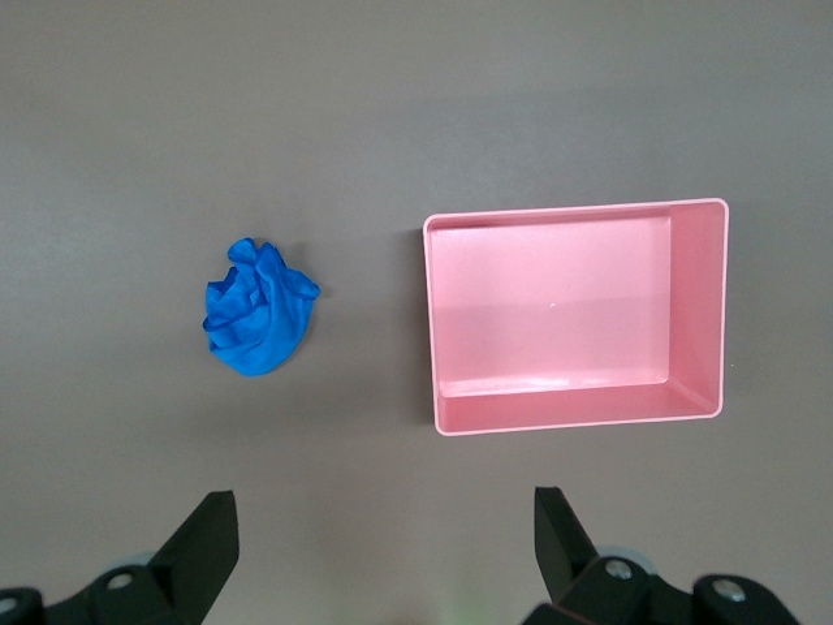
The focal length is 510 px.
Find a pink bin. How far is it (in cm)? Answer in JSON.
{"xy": [574, 315], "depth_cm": 63.3}
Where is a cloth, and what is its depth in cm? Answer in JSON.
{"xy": [258, 309], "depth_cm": 58.7}
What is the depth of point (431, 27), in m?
0.574
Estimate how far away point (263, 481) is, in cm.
66.3
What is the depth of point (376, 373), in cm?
64.0
